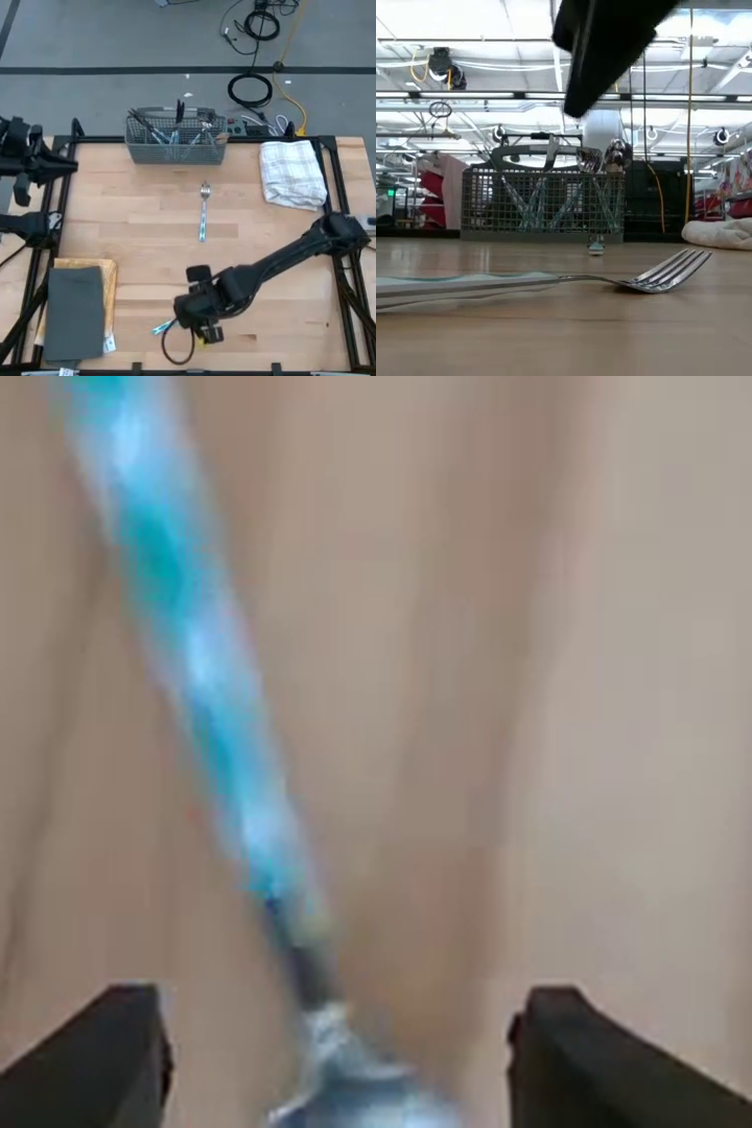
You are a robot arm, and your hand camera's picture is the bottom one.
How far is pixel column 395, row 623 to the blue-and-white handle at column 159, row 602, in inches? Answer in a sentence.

A string stretched from pixel column 395, row 623 to the blue-and-white handle at column 159, row 602 would measure 1.5 inches.

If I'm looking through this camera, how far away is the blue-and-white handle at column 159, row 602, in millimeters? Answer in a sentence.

The camera sees the blue-and-white handle at column 159, row 602 at a depth of 199 millimeters.

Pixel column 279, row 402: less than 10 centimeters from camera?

no

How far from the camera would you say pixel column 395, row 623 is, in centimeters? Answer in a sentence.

Pixel column 395, row 623 is at a depth of 20.6 centimeters.

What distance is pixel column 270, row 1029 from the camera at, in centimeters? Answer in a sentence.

Relative to the camera, pixel column 270, row 1029 sits at a depth of 19.8 centimeters.

